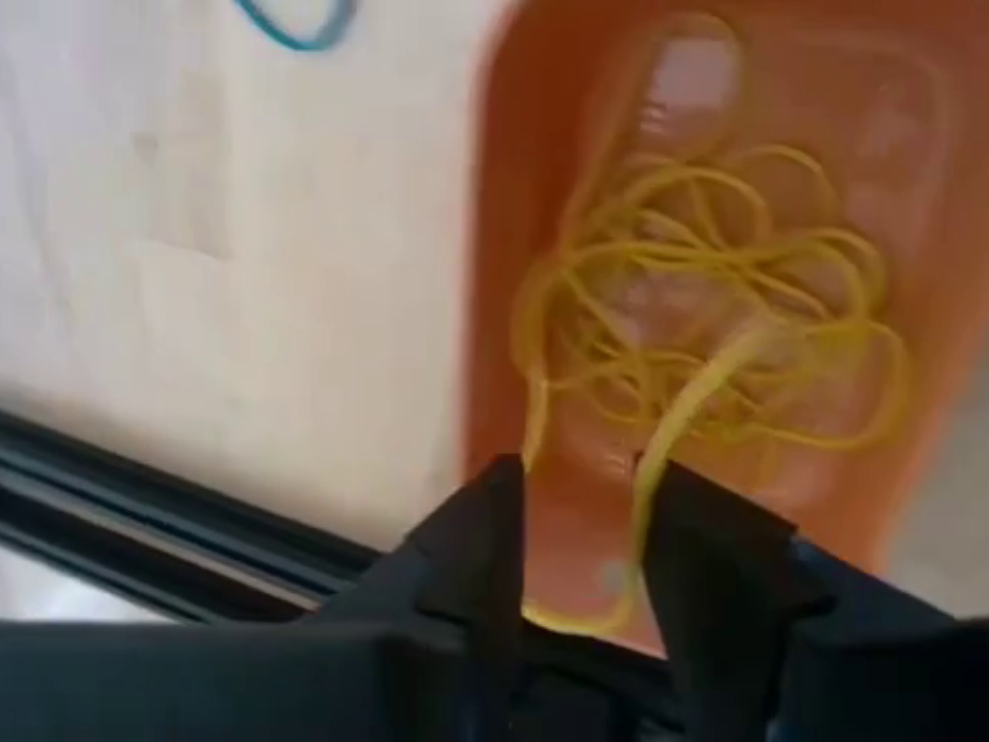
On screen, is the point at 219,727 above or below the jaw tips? below
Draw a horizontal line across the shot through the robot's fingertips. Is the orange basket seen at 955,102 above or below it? above
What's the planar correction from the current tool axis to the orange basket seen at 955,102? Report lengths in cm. right: 8.5 cm; up: 6.3 cm
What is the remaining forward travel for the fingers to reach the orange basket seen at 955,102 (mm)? 59 mm
